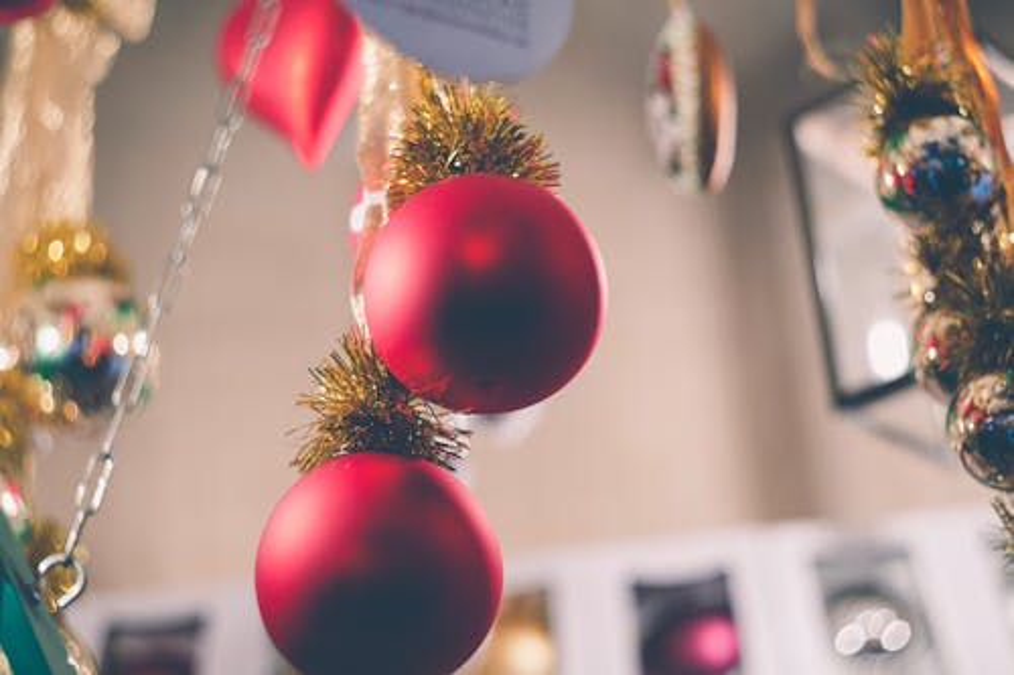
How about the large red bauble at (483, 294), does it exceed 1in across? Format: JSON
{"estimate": true}
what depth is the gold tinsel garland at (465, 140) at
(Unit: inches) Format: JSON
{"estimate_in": 23.1}
